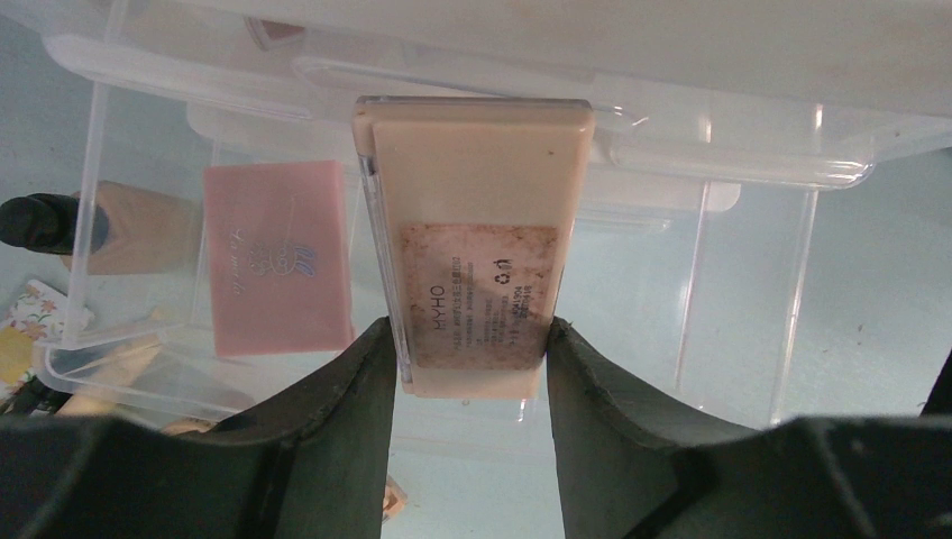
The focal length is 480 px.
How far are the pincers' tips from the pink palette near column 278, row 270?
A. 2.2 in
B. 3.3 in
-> B.
